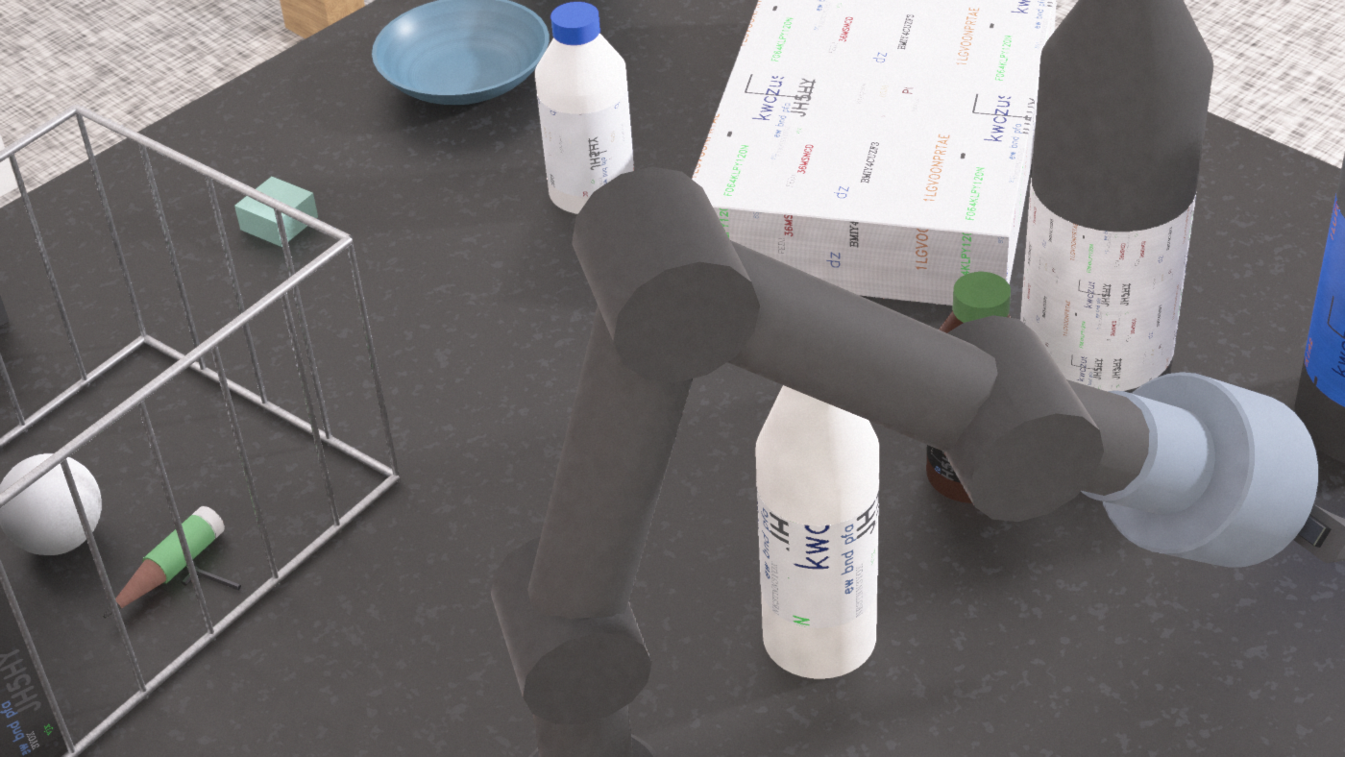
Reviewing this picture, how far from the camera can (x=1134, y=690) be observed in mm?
1079

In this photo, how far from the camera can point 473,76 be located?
151.9 centimetres

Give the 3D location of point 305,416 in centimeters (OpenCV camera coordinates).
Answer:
(-22.1, 2.3, 126.7)

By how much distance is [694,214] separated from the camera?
2.639 feet

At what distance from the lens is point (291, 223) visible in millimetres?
1390

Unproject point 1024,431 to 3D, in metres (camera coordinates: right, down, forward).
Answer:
(0.137, 0.021, 0.824)

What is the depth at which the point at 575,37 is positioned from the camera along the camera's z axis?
1.32 metres

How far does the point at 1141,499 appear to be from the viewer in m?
0.91

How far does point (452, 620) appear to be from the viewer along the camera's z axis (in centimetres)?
114.0

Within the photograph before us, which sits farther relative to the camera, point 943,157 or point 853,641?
point 943,157

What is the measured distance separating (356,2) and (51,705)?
2.12 meters

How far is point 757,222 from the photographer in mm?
1300

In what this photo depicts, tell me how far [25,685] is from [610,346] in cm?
42.0

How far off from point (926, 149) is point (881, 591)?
0.33m

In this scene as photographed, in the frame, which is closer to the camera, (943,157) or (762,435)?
(762,435)

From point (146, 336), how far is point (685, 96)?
417 millimetres

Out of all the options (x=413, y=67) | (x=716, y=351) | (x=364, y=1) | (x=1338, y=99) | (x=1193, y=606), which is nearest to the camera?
(x=716, y=351)
